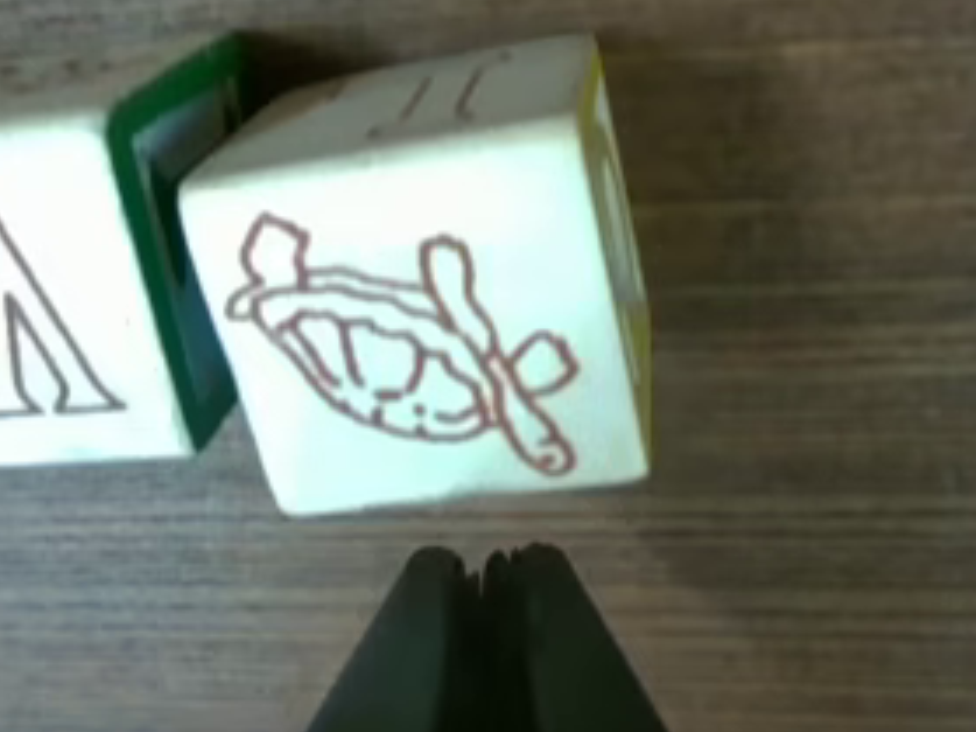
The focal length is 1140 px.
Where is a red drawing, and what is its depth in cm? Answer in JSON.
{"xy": [390, 341], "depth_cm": 8.4}
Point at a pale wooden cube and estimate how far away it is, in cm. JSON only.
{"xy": [404, 215], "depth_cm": 8.0}
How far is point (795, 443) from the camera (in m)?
0.116
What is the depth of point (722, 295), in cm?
11.1
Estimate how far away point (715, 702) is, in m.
0.130
